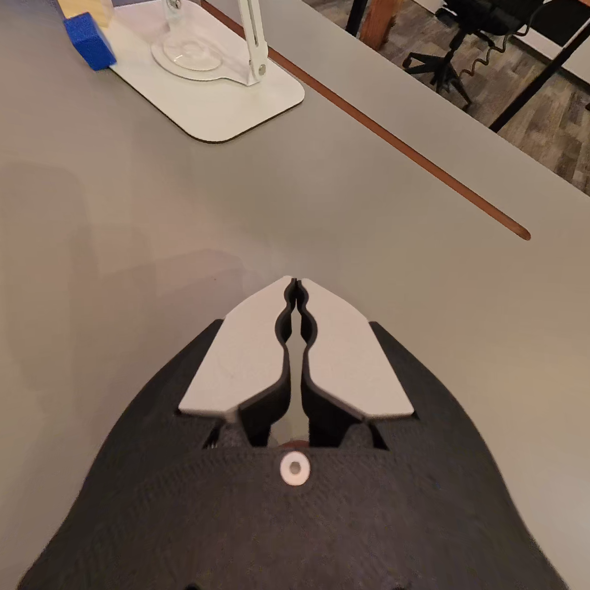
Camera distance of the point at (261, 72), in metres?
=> Somewhere near 0.273 m.
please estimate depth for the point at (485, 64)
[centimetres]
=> I'd say 235.3 cm.
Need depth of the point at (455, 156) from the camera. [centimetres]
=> Somewhere near 32.7 cm.
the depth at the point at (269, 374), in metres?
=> Somewhere near 0.075 m.
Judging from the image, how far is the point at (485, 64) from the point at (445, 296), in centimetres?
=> Just about 347.5 cm.
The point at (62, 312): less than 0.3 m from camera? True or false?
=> true
